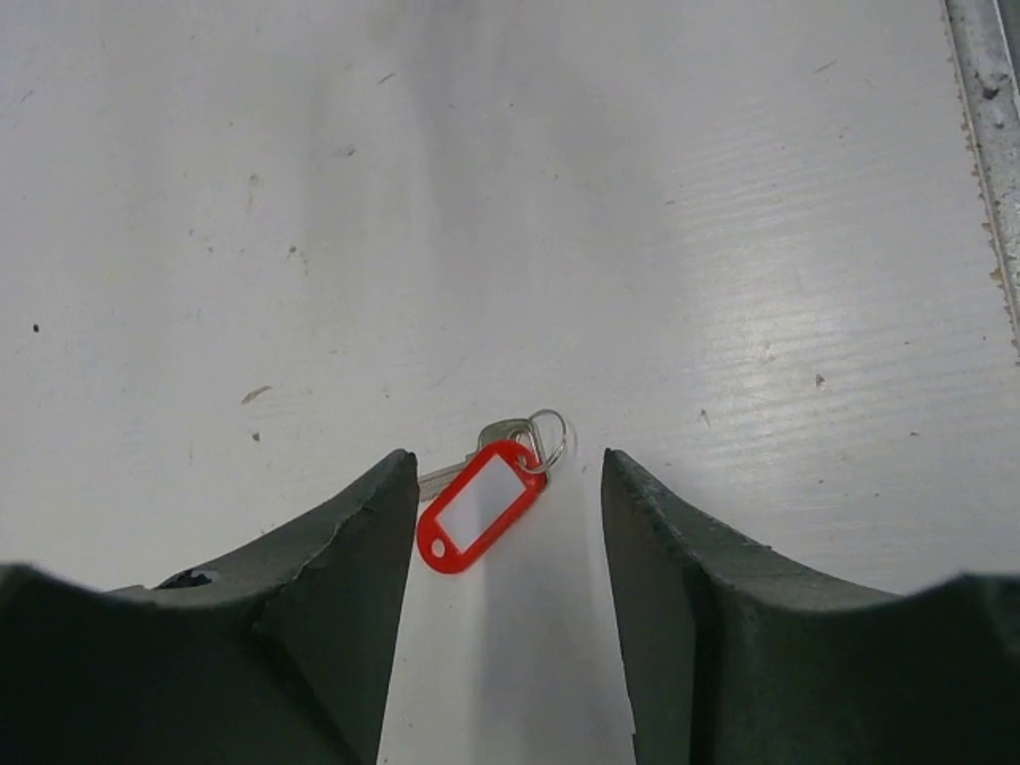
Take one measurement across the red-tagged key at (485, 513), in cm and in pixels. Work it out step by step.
Real size ≈ 2.2 cm
Endpoints: (453, 481), (504, 532)
Size in pixels = √((504 - 453)² + (532 - 481)²) = 72 px
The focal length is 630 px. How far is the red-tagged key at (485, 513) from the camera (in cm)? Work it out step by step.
Depth = focal length · real size / size in pixels = 630 · 2.2 / 72 = 19.2 cm
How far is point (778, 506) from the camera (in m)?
0.154
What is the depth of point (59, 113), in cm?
32.8
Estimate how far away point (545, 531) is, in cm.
18.0
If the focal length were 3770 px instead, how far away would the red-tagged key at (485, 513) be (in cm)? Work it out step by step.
Depth = focal length · real size / size in pixels = 3770 · 2.2 / 72 = 115.2 cm
